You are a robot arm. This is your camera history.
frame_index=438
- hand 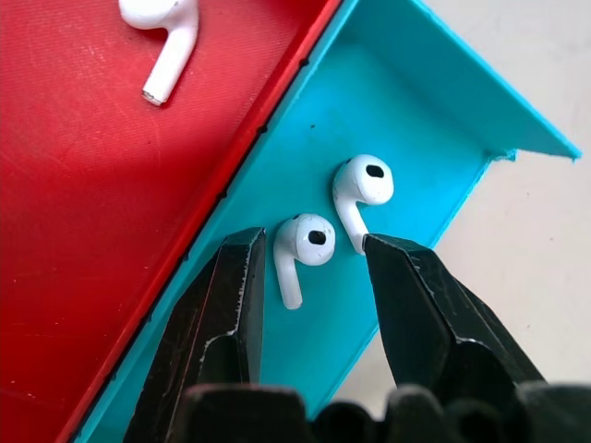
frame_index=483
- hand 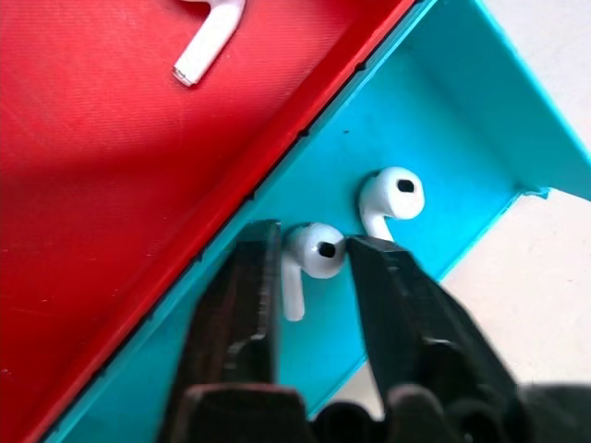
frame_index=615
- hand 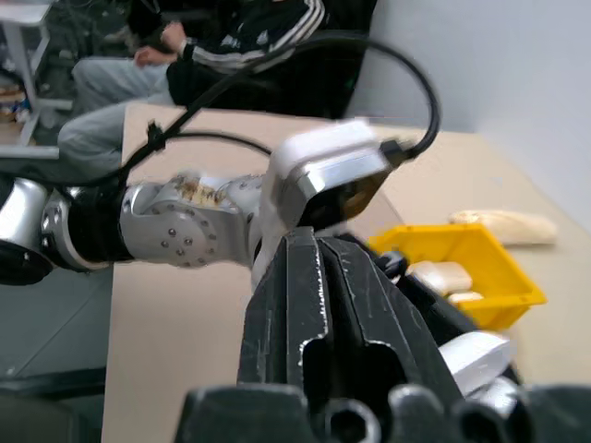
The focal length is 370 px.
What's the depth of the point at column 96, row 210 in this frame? 24.9 centimetres.
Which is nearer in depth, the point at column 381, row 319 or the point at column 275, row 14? The point at column 381, row 319.
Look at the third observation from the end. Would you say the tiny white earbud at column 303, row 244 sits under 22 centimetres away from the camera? Yes.
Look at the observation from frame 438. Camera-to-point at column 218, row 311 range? 6.6 centimetres.
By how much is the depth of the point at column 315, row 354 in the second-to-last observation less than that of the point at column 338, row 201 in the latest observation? 4.3 centimetres.
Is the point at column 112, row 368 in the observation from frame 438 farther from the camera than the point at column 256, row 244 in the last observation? No.
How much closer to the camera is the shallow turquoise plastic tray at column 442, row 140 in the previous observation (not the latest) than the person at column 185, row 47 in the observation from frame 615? 86.9 centimetres.
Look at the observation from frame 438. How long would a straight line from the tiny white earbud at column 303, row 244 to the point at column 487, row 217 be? 7.1 centimetres.
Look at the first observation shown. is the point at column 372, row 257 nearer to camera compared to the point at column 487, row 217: Yes.
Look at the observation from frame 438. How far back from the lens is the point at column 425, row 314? 6.9 centimetres.
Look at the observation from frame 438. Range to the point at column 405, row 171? 11.8 centimetres.
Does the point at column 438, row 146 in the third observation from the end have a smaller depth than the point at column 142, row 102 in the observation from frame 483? No.
